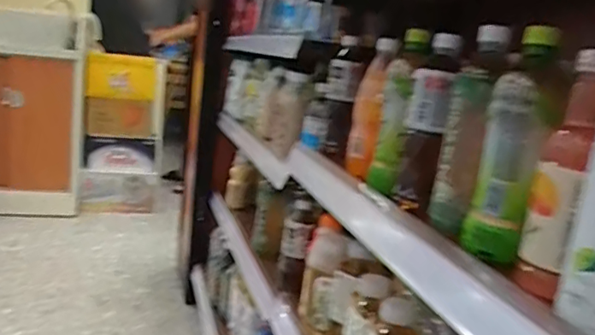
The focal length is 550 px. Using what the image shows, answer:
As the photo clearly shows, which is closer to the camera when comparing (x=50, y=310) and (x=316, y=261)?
(x=316, y=261)

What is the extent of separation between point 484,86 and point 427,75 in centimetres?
11.3

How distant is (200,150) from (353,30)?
1.408 metres

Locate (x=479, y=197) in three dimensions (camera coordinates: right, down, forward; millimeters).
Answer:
(175, 29, 530)

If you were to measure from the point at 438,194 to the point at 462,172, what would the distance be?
38 millimetres

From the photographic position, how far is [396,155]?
0.734 meters

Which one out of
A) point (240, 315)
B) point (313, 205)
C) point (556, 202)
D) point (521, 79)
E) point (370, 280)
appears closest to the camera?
point (556, 202)

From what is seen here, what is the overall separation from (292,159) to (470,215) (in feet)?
1.907

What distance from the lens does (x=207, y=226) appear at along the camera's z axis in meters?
2.261

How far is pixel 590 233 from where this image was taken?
39.1 cm

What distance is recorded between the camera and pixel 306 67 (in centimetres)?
118.7

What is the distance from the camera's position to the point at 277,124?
4.560 feet

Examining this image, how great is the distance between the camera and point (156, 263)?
112.26 inches

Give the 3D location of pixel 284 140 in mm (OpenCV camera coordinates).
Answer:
(-31, -62, 1271)

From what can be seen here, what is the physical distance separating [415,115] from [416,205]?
116mm

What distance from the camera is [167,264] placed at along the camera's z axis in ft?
9.315

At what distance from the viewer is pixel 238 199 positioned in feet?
6.465

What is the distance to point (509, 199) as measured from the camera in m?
0.508

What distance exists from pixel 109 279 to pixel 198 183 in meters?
0.755

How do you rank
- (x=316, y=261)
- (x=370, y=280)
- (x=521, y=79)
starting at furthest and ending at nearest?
(x=316, y=261)
(x=370, y=280)
(x=521, y=79)

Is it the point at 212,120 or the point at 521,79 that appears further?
the point at 212,120

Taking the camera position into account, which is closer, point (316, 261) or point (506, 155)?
point (506, 155)

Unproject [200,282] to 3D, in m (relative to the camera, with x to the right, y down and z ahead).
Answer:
(-0.362, 0.428, 2.056)
